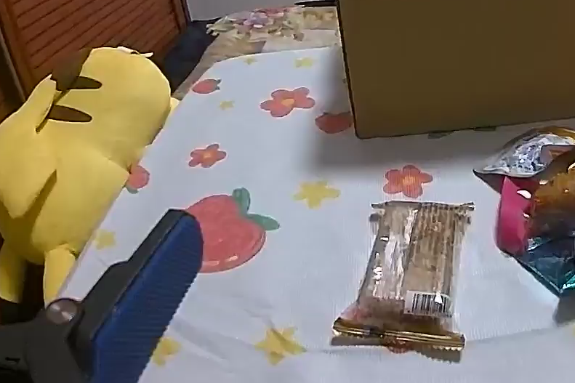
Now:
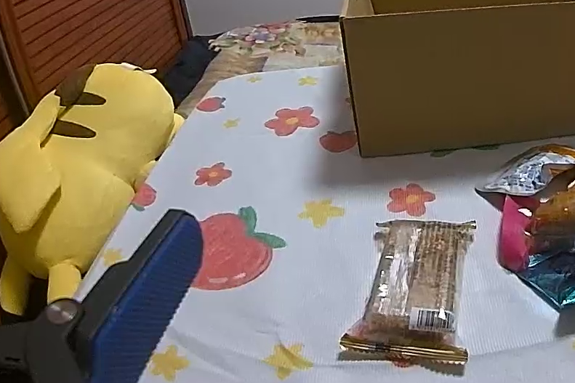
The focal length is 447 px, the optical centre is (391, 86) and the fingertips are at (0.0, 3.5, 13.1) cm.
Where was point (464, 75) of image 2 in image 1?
[462, 53]
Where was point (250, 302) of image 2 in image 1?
[242, 285]
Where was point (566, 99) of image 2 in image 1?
[566, 79]
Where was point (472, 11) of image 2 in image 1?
out of view
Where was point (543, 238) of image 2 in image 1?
[542, 220]
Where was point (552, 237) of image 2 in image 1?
[551, 219]
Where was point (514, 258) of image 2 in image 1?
[512, 241]
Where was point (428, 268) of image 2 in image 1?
[424, 250]
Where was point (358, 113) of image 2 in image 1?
[354, 94]
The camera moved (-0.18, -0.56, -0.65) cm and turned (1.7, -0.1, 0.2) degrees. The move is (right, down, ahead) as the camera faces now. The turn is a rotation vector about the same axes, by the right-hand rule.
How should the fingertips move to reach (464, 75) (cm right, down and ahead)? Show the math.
Match in image 1: (462, 53)
Lens distortion: small
Without the rotation = (462, 53) rotated by (-1.7, 0.1, -0.2) degrees = (463, 66)
Shift in y = 66 - 75 = -9 px, too small to triangulate
Depth: about 33.4 cm
Right of the camera = (x - centre x) * depth / focal length = (464 - 391) * 33.4 / 447 = 5.5 cm
Down from the camera = (y - centre y) * depth / focal length = (75 - 86) * 33.4 / 447 = -0.8 cm
From the fingertips = (right, down, depth) - fingertips = (5.5, -0.8, 33.4) - (0.0, 3.5, 13.1) = (5.5, -4.3, 20.3) cm
Would closing now pinch that exact spot? no
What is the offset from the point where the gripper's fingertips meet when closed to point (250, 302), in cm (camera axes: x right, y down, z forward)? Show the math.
Match in image 1: (242, 285)
Lens distortion: too large to triangulate
Depth: about 23.6 cm
Right of the camera: about -8.4 cm
Down from the camera: about 13.0 cm
From the fingertips = (right, down, depth) - fingertips = (-8.4, 13.0, 23.6) - (0.0, 3.5, 13.1) = (-8.4, 9.5, 10.5) cm
Would closing now pinch that exact spot? no
